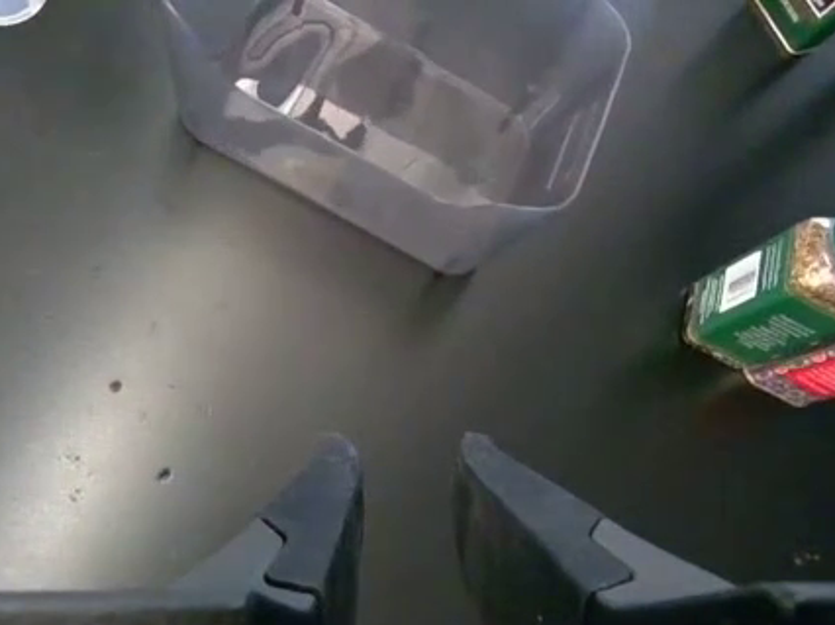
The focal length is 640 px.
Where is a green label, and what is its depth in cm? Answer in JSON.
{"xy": [755, 324], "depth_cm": 33.4}
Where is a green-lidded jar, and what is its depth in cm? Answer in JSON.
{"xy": [794, 296], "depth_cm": 30.6}
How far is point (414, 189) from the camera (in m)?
0.29
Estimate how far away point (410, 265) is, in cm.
35.0
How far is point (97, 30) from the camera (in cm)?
34.2
